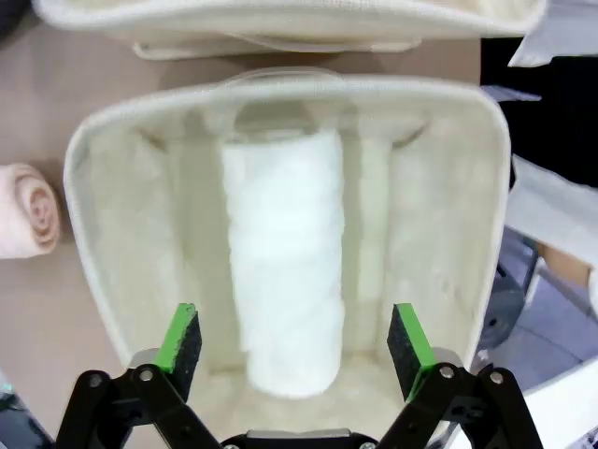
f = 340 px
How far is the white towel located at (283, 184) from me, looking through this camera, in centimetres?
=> 17.5 centimetres from the camera.
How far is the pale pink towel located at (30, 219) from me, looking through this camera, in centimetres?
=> 19.0 centimetres from the camera.
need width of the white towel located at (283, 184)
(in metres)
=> I'd say 0.069 metres.
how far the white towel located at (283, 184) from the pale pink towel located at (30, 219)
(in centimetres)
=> Close to 18.8 centimetres.
